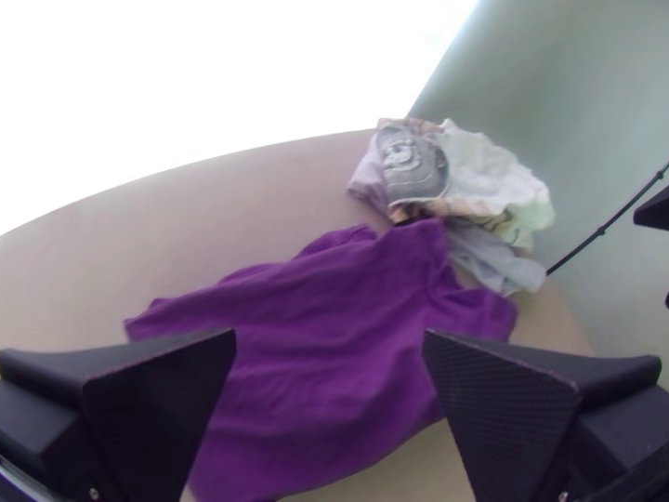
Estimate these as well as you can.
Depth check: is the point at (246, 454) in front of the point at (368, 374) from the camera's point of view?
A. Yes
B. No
A. Yes

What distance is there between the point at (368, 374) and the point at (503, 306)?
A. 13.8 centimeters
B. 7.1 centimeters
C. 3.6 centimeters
A. 13.8 centimeters

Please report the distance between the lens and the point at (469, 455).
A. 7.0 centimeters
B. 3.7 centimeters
A. 7.0 centimeters

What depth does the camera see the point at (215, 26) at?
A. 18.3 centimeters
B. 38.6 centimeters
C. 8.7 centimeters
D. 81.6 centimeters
B. 38.6 centimeters

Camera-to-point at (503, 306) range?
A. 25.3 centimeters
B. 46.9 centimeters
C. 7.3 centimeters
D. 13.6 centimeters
A. 25.3 centimeters

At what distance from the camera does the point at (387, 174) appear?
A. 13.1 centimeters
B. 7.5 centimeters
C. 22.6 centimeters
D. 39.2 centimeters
D. 39.2 centimeters

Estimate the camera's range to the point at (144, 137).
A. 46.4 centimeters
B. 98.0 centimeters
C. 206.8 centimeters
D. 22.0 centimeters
A. 46.4 centimeters

